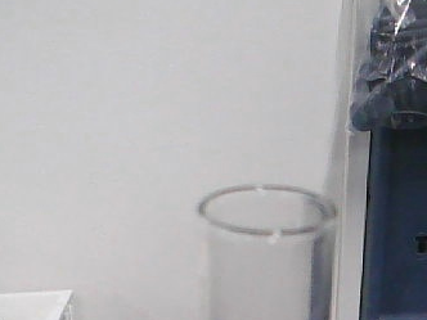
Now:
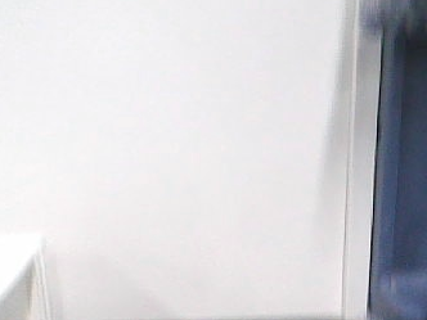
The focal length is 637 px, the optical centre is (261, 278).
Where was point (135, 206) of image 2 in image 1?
[151, 252]
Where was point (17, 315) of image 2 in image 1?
out of view
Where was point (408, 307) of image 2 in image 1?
out of view
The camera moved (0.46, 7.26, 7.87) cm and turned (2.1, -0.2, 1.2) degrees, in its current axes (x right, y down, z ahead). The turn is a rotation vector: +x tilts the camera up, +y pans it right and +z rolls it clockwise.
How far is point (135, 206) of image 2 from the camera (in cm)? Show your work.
Match in image 1: (151, 252)
Lens distortion: small
With the camera's turn undone = (151, 252) rotated by (-2.1, 0.2, -1.2) degrees = (153, 278)
Disparity in y = 278 - 206 = 72 px
Pixels from centre = 278 - 278 = 0 px
Depth = (focal length * move down - pixels from centre * move ahead) / disparity = (637 * 7.26 - 0 * 7.87) / 72 = (4624.62 - 0) / 72 = 4624.62 / 72 = 64.2 cm
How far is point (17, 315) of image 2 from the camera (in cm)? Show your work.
Match in image 1: out of view, so can't triangulate
Estimated depth: about 50.8 cm
